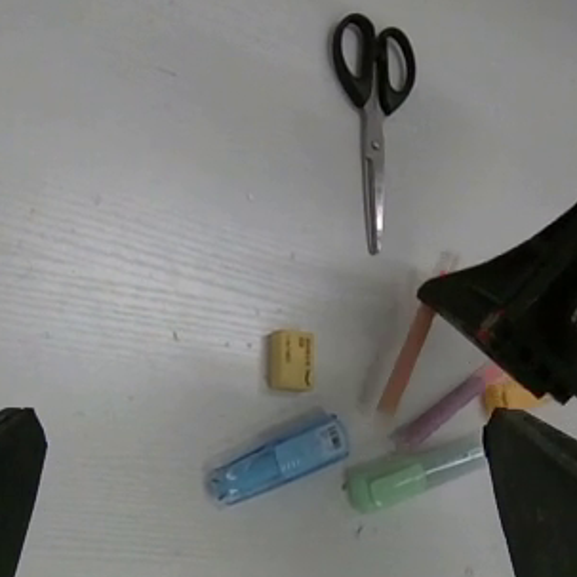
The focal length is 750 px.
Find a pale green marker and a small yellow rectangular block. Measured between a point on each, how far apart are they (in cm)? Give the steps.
Pale green marker: pixel (387, 482), depth ≈ 42.5 cm
Small yellow rectangular block: pixel (290, 374), depth ≈ 40.6 cm
Gap in the image plane ≈ 8.4 cm
Depth gap = 42.5 - 40.6 = 1.9 cm
Total distance = √(gap in the image plane² + depth gap²) = √(8.4² + 1.9²) = 8.6 cm
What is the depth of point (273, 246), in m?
0.427
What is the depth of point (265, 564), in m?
0.392
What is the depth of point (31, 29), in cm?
37.2
